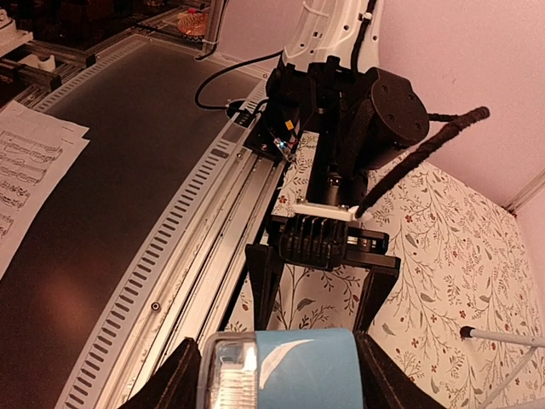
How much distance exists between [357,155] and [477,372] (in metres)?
0.441

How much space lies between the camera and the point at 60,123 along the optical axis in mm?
404

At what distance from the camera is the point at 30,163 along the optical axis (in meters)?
0.339

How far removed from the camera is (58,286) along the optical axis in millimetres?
267

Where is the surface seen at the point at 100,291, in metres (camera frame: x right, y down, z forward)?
(-0.201, 0.103, 0.284)

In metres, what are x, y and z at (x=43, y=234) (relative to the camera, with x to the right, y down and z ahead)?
(-0.299, 0.042, 0.294)

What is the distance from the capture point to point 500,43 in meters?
0.452

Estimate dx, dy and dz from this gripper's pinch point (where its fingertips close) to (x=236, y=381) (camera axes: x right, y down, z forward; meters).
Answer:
(-0.010, -0.011, -0.035)

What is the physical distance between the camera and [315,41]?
364 mm

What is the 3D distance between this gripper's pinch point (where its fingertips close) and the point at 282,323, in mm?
256

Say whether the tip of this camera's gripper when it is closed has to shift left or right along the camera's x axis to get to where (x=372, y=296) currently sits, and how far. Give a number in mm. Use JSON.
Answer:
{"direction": "right", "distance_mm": 73}

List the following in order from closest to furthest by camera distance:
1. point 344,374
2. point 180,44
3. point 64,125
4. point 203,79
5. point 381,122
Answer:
point 344,374, point 381,122, point 64,125, point 203,79, point 180,44

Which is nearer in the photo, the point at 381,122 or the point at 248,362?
the point at 248,362

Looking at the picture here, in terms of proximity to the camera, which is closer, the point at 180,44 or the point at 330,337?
the point at 330,337

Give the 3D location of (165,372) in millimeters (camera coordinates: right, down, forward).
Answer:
(-31, 48, 69)

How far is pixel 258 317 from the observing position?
0.751ft

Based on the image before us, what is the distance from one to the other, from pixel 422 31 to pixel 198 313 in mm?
689

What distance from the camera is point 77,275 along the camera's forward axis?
284 mm

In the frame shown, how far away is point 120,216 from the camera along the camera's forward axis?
34.8cm

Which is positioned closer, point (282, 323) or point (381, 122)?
point (381, 122)

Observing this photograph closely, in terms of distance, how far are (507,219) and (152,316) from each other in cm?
90.0

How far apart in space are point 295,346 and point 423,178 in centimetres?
65.8

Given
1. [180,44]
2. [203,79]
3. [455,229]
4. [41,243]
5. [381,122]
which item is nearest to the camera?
[381,122]

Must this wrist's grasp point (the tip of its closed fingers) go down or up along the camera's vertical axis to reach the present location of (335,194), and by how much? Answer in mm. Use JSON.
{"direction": "up", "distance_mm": 59}

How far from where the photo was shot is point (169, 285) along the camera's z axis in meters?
0.317

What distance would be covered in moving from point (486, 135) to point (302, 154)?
21.29 inches

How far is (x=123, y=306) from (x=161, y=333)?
5.4cm
